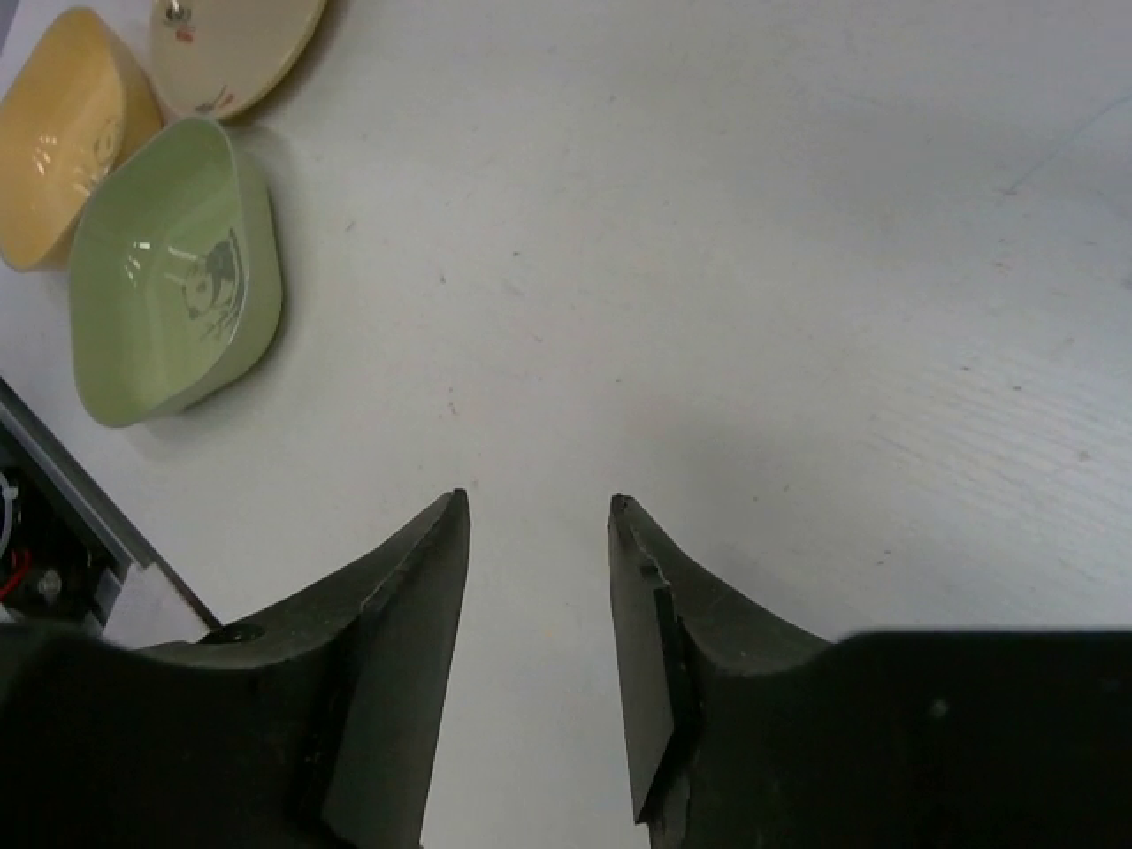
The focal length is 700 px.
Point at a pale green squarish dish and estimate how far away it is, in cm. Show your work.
Location: (174, 260)
Opposite edges: (164, 131), (182, 408)
Size in the image = sqrt((182 - 164)^2 + (408 - 131)^2) = 278 px
True size ≈ 14.4 cm
Depth = focal length * true size / size in the image = 700 * 14.4 / 278 = 36.3 cm
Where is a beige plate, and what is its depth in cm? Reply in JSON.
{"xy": [221, 53], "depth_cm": 38.7}
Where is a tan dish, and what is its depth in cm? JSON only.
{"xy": [80, 110], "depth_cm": 44.5}
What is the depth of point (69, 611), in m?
0.398
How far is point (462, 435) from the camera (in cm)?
27.9
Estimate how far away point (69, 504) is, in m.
0.419
